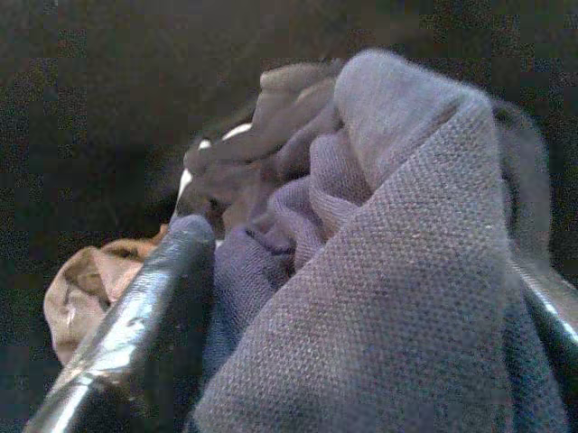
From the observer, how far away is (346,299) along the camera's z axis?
0.198ft

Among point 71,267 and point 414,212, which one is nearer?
point 414,212

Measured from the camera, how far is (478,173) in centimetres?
6.1

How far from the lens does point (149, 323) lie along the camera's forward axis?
2.43 inches

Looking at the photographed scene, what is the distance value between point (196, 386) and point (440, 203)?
0.055m

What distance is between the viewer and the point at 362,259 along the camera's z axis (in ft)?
0.200

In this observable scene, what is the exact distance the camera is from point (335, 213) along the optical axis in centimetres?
8.8

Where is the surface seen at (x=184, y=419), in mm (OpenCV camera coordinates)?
(-18, 35, 63)

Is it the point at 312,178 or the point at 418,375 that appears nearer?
the point at 418,375

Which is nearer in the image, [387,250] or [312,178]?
[387,250]

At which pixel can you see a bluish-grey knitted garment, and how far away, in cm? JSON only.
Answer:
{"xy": [397, 271], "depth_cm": 5.9}

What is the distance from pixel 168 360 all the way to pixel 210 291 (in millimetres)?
26

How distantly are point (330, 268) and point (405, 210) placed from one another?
1.6cm

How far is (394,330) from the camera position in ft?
0.187

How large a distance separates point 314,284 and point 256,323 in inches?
0.48

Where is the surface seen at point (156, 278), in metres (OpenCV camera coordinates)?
(-0.026, 0.012, 0.070)

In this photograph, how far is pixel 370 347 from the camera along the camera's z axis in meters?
0.057

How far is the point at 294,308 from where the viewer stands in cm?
6.2
